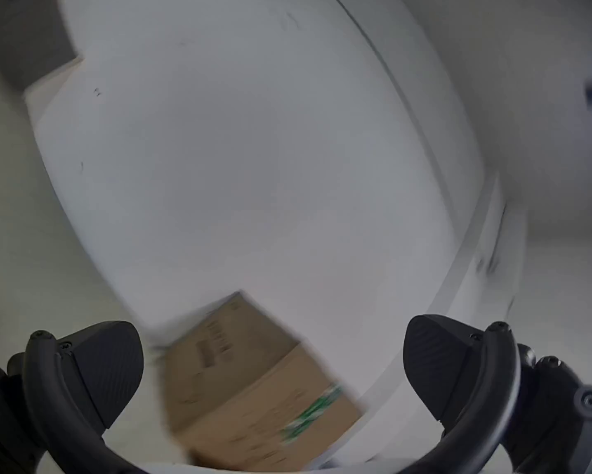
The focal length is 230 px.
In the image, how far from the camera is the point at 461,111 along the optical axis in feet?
8.28

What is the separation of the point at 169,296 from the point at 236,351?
0.55m

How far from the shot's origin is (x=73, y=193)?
2.328ft

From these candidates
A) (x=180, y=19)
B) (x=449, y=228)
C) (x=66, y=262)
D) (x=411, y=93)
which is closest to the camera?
(x=66, y=262)

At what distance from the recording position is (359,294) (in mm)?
1594

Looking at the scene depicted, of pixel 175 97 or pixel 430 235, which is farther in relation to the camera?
pixel 430 235

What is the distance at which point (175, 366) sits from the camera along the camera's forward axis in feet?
2.27

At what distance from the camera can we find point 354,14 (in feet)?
4.63

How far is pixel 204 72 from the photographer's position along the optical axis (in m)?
0.96

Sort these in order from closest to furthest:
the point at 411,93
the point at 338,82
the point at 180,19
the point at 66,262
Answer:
the point at 66,262 → the point at 180,19 → the point at 338,82 → the point at 411,93

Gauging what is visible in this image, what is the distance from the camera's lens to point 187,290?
103.7 cm

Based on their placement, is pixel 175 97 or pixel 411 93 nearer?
pixel 175 97

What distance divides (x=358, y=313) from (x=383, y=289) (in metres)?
0.29

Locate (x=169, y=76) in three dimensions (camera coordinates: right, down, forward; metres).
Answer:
(-0.625, -0.803, 0.874)

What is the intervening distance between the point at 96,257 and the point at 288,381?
937 mm

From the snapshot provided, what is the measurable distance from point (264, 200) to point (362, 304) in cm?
102.3

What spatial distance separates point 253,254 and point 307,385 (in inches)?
27.89

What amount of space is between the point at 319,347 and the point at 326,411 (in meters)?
0.76

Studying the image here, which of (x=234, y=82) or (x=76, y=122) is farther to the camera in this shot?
(x=234, y=82)

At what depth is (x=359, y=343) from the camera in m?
1.66

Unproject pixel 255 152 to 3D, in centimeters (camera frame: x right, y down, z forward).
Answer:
(-20.8, -43.8, 116.1)

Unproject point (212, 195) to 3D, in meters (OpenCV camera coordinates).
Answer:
(-0.401, -0.193, 1.064)

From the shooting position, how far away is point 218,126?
104.2cm
